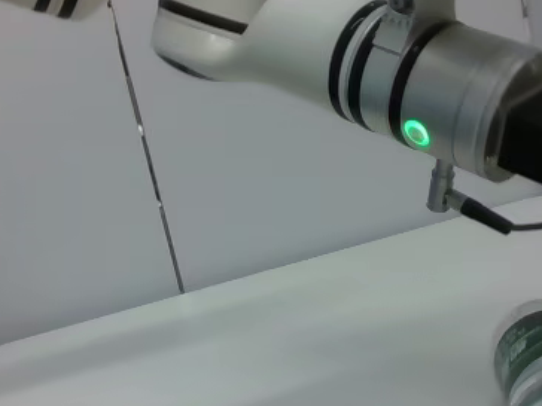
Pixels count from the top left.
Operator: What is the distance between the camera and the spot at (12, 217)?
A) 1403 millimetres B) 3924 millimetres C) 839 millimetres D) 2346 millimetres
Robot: C
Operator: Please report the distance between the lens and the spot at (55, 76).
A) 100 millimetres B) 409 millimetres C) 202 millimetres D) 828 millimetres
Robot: D
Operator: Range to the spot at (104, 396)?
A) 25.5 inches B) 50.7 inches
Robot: A
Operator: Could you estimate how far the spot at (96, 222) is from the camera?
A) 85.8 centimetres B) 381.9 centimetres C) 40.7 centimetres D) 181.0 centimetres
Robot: A
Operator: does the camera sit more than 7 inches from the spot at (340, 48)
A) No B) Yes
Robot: B
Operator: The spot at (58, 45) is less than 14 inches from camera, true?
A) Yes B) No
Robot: B
